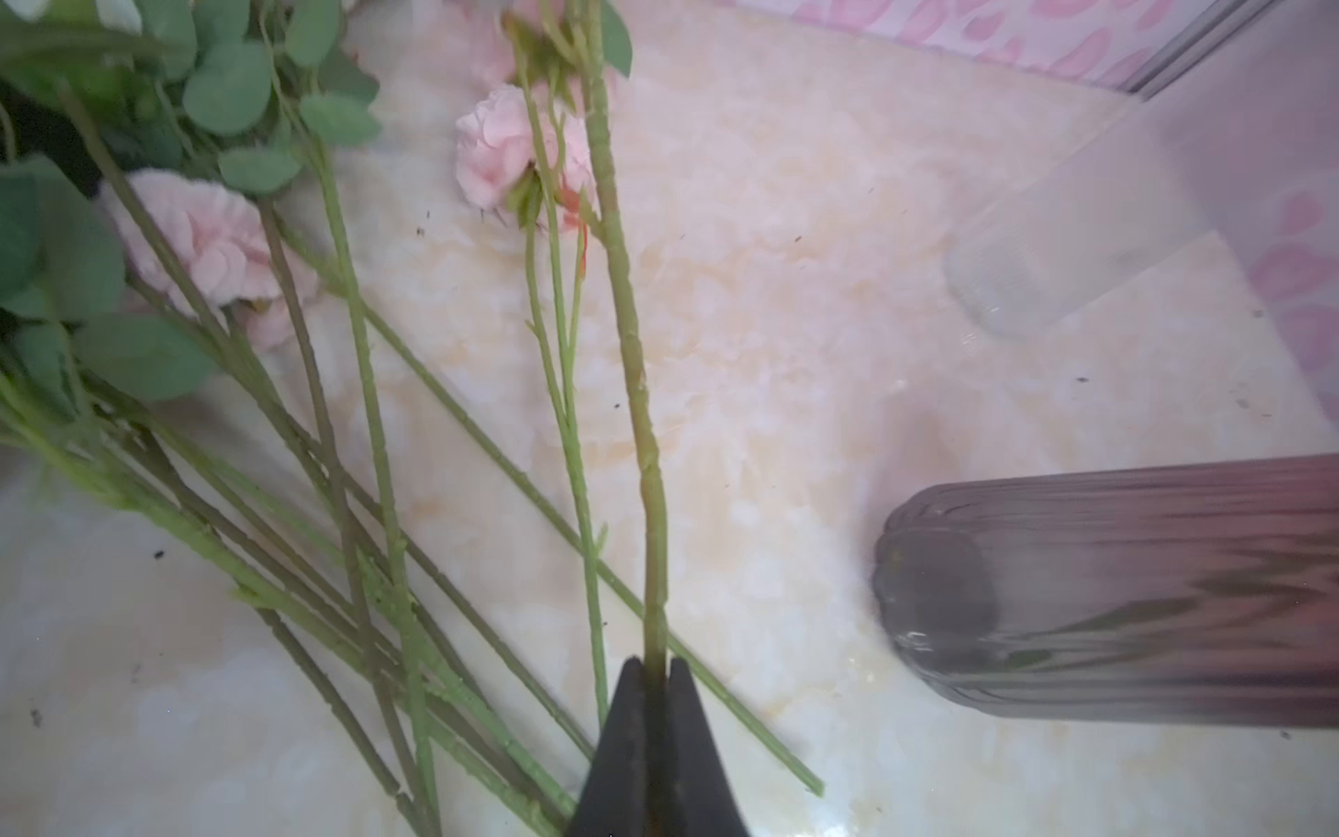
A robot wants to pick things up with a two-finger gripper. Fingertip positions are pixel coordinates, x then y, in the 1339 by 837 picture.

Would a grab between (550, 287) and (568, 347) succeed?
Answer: No

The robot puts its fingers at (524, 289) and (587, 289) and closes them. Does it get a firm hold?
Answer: Yes

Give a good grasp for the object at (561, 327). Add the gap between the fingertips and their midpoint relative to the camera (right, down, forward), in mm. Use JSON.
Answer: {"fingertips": [[527, 320], [591, 312]], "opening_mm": 35, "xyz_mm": [-50, -51, 252]}

